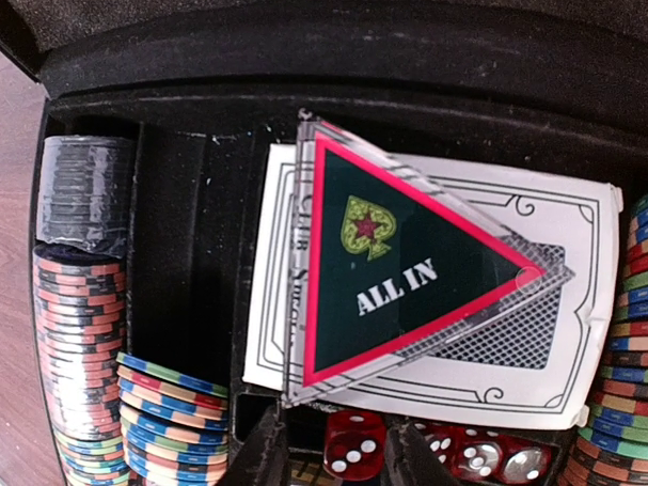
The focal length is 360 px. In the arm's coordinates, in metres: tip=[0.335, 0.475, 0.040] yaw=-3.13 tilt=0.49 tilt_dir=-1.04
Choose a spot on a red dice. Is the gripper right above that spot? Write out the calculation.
Red dice: at (357, 433)
Spot straight below the gripper: (335, 421)
Offset right in the image ≈ 0.007 m
Offset up in the image ≈ 0.000 m
Image right, in the arm's axes = (cos(yaw), sin(yaw)) = (cos(-3.13), sin(-3.13)) = (-1.000, -0.012)
Image up, in the arm's axes = (-sin(yaw), cos(yaw)) = (0.012, -1.000)
Move = offset right × image right + offset up × image up = 0.007 × (-1.000, -0.012) + 0.000 × (0.012, -1.000) = (-0.007, 0.000) m
Goal = tip + move = (0.335, 0.475) + (-0.007, 0.000) = (0.328, 0.475) m
Length of the move = √((-0.007)² + 0.000²) = 0.007 m
Lined up (within 0.02 m)? 0.007 < 0.02, so yes
